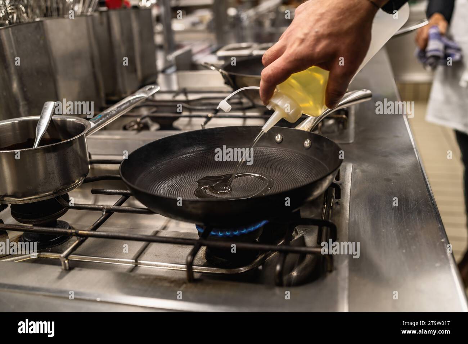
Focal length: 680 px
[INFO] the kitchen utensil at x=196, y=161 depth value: 98.2 cm
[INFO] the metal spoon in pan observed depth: 96.3 cm
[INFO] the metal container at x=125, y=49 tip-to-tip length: 18.6 cm
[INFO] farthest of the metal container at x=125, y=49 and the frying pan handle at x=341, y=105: The metal container
